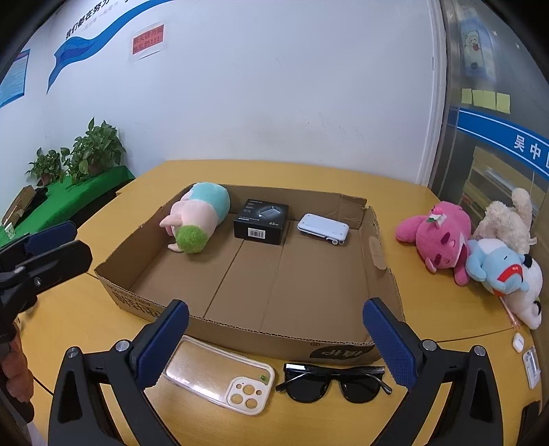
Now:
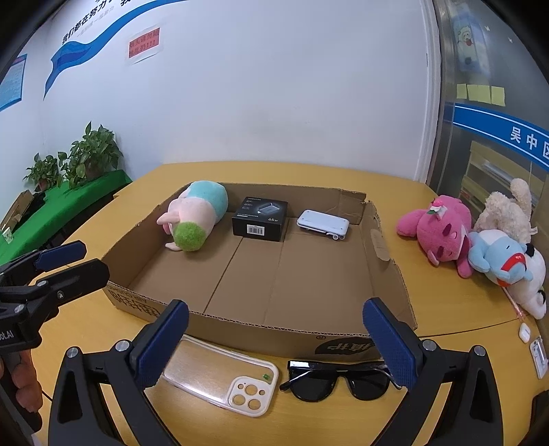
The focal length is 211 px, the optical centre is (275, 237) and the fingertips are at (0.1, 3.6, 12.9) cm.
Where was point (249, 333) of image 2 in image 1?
[247, 336]
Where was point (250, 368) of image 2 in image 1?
[248, 369]
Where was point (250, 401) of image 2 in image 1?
[247, 400]
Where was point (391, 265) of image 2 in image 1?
[387, 274]
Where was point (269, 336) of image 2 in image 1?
[267, 340]
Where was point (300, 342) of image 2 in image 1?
[295, 347]
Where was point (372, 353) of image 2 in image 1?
[364, 359]
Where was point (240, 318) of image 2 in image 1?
[240, 324]
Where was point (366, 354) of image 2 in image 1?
[358, 359]
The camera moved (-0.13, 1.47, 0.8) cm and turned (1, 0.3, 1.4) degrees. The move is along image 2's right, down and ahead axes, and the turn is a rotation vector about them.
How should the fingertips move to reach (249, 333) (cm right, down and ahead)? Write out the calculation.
Same point in image 1: (247, 336)
Lens distortion: small
Without the rotation = (247, 336) rotated by (-1, -0.3, -1.4) degrees = (248, 341)
Disparity in y = 341 - 333 = 8 px, too small to triangulate
Depth by eye ≈ 19.6 cm
Right of the camera ≈ -2.6 cm
Down from the camera ≈ 9.7 cm
Offset = (right, down, depth) - fingertips = (-2.6, 9.7, 19.6) - (0.1, 3.6, 12.9) = (-2.7, 6.1, 6.7) cm
Between the fingers? no
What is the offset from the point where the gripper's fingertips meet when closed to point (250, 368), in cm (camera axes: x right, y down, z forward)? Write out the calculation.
Same point in image 1: (248, 369)
Lens distortion: too large to triangulate
Depth by eye ≈ 22.1 cm
Right of the camera ≈ -3.1 cm
Down from the camera ≈ 16.1 cm
Offset = (right, down, depth) - fingertips = (-3.1, 16.1, 22.1) - (0.1, 3.6, 12.9) = (-3.2, 12.5, 9.2) cm
Between the fingers? no
